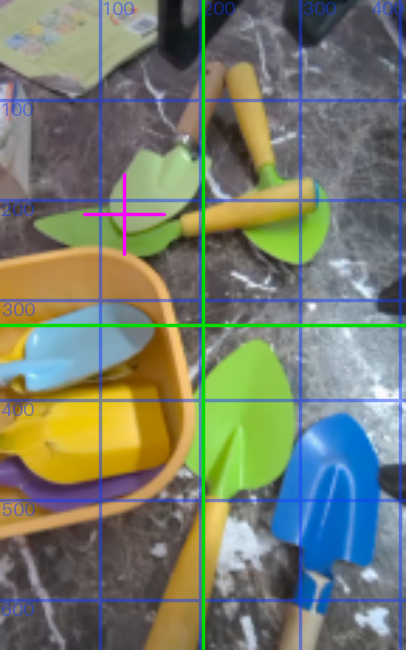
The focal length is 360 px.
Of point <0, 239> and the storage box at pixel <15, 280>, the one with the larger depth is point <0, 239>.
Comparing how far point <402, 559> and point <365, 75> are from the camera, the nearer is point <402, 559>.
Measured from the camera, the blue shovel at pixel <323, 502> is 8 inches away.
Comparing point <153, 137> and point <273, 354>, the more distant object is point <153, 137>.
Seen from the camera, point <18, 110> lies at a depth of 15 inches.
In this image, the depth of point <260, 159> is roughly 14 inches.
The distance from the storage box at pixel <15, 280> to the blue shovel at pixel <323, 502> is 9 inches.
